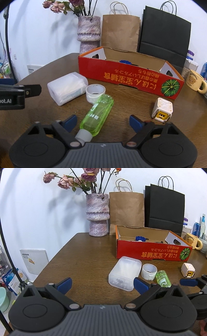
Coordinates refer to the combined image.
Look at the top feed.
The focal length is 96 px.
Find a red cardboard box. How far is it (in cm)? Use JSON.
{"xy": [129, 77], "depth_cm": 25.6}
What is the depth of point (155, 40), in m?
0.352
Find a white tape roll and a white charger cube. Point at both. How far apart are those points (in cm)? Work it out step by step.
White tape roll: pixel (90, 97), depth ≈ 20.4 cm
White charger cube: pixel (163, 107), depth ≈ 16.8 cm
Offset across the image ≈ 15.1 cm
Depth offset = 20.4 − 16.8 = 3.6 cm
Total distance = √(offset across the image² + depth offset²) = √(15.1² + 3.6²) = 15.5 cm
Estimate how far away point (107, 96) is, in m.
0.192
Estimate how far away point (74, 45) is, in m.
0.603
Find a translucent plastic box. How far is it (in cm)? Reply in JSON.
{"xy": [67, 88], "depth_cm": 19.3}
